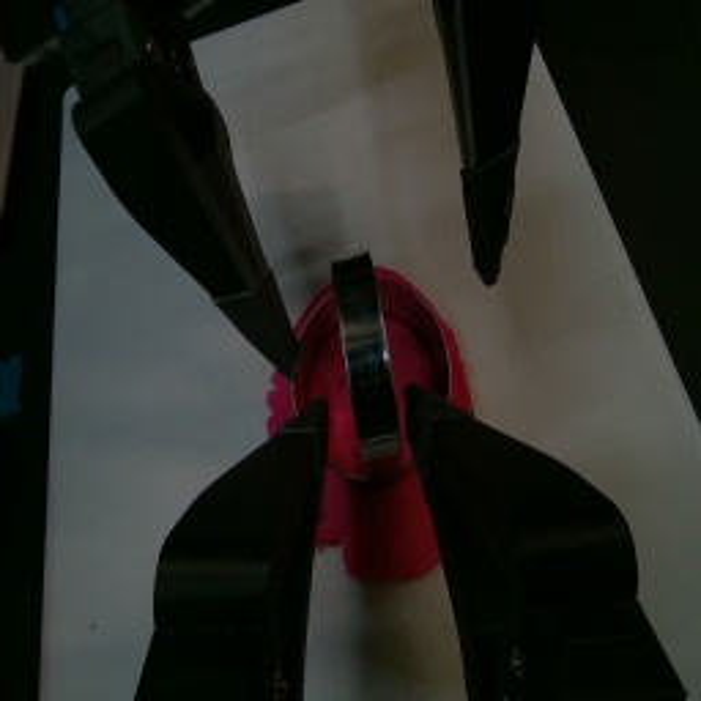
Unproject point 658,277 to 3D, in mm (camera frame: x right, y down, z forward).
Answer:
(127, -23, 174)

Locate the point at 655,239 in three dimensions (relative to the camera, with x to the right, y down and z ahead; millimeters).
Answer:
(128, -35, 178)

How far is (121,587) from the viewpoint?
0.163m

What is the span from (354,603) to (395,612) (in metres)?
0.015

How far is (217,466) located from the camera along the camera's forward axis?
171mm

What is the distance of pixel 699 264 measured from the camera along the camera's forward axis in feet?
0.570

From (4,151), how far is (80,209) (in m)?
0.057

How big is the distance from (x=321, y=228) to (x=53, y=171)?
143 mm

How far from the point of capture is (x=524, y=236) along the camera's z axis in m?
0.183

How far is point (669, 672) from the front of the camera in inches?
2.53

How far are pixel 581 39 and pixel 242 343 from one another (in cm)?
19.4

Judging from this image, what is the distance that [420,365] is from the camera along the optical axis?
0.522 feet

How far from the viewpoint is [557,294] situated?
0.175 metres

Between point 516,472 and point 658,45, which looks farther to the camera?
point 658,45

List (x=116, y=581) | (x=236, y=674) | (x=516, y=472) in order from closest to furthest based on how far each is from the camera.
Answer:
(x=236, y=674)
(x=516, y=472)
(x=116, y=581)

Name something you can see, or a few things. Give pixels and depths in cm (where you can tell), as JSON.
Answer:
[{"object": "cutter", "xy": [360, 371]}, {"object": "dough", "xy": [381, 521], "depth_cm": 15.3}]

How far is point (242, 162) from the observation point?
0.205 m
